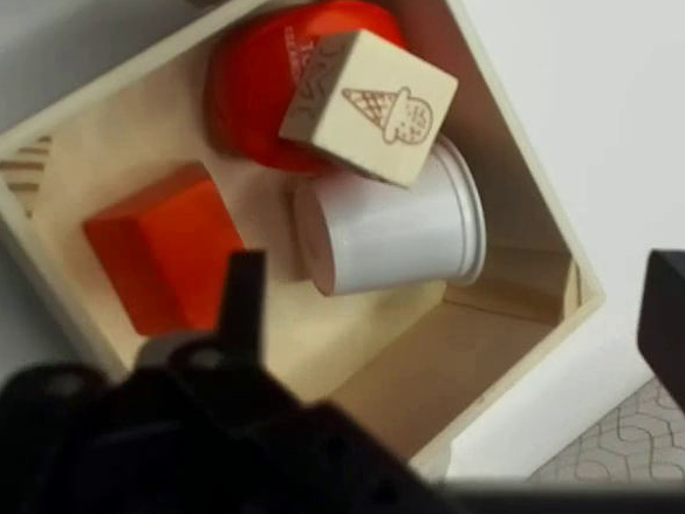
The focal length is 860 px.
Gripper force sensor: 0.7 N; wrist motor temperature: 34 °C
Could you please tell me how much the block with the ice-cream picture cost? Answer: Sorry, I can't tell its price from the photo.
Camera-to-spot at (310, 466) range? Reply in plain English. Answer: The camera is separated from the spot at (310, 466) by 92 mm.
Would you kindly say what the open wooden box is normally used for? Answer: Holding or storing things
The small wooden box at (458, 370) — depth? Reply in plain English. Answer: As far as I can tell, the small wooden box at (458, 370) is 273 mm from the camera.
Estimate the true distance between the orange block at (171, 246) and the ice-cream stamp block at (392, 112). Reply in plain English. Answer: Between the orange block at (171, 246) and the ice-cream stamp block at (392, 112), the distance is 69 mm.
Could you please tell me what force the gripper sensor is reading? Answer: 0.7 N
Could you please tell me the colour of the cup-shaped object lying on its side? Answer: White
